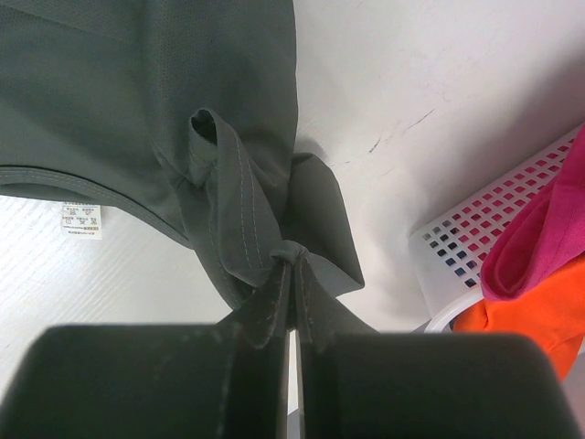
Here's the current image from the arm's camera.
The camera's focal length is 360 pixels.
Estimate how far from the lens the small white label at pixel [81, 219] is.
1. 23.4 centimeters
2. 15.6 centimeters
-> 1. 23.4 centimeters
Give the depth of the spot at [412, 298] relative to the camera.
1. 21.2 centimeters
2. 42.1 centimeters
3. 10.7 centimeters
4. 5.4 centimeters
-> 2. 42.1 centimeters
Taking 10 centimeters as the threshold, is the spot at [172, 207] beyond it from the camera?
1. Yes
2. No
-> 1. Yes
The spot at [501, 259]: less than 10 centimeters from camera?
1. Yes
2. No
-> 2. No
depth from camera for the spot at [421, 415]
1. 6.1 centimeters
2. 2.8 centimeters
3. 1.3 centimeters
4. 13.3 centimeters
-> 2. 2.8 centimeters
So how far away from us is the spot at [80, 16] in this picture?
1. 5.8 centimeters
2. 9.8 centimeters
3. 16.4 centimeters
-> 3. 16.4 centimeters
